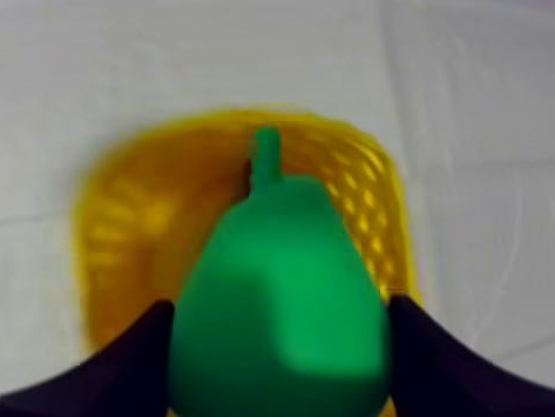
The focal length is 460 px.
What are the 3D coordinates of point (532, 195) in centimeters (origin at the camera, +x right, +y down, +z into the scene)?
(24.3, -1.3, 38.8)

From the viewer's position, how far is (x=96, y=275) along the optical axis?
0.224 metres

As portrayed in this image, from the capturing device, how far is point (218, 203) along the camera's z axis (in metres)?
0.310

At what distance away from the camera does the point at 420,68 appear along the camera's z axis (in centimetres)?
38.1

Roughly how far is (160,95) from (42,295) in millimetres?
175

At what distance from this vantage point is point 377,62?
0.373 meters

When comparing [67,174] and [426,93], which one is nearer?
[67,174]

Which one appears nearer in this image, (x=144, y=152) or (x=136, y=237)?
(x=144, y=152)

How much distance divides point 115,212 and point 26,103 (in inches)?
5.85

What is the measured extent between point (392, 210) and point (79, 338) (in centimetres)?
23.6

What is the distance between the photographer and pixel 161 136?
0.228 meters

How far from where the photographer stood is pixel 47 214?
30.9 cm

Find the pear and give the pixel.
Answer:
(279,283)

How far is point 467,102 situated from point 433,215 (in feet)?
0.375

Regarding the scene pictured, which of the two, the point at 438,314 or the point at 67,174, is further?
the point at 438,314

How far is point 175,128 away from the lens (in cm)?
22.9

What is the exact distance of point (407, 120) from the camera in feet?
1.217

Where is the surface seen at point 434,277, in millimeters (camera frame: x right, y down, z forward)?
(129, 57, 358)

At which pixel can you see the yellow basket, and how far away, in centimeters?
[115, 230], 25.5 centimeters
